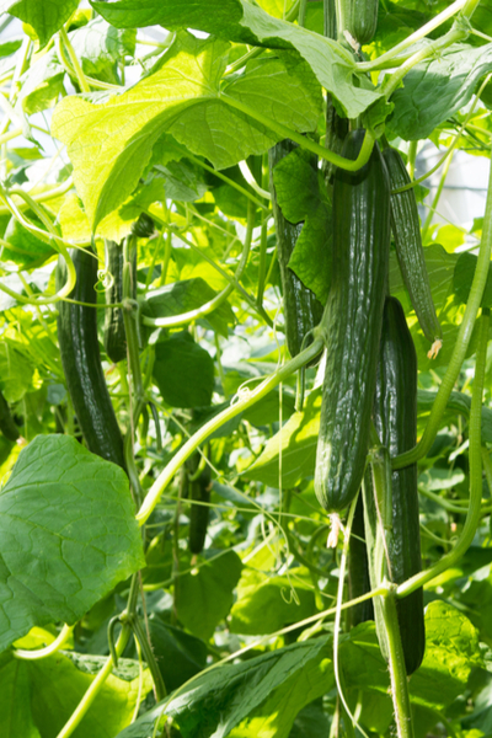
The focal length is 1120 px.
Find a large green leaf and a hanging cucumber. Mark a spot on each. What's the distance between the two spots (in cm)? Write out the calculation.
Large green leaf: at (180, 116), depth ~ 92.4 cm
Hanging cucumber: at (352, 322), depth ~ 86.3 cm
Offset across the image ~ 22.1 cm
Depth offset = 92.4 - 86.3 = 6.1 cm
Straight-line distance = sqrt(offset across the image**2 + depth offset**2) = sqrt(22.1**2 + 6.1**2) = 22.9 cm
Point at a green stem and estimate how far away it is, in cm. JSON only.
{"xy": [218, 423], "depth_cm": 89.5}
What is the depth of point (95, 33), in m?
1.109
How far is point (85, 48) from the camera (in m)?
1.109
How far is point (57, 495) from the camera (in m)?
0.887
